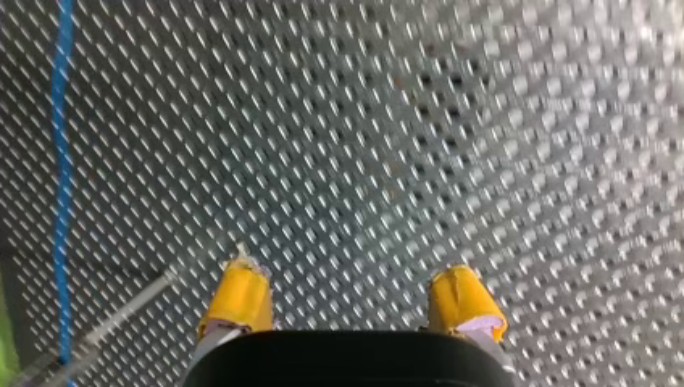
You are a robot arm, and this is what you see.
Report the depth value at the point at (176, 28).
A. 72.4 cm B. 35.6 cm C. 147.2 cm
B.
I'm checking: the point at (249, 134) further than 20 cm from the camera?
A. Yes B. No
A.
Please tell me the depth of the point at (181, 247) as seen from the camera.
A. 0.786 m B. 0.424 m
B.
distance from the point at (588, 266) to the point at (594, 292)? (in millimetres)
20 mm.
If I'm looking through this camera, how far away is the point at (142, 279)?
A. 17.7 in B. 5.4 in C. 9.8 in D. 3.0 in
A.
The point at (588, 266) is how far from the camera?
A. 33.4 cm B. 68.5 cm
A.
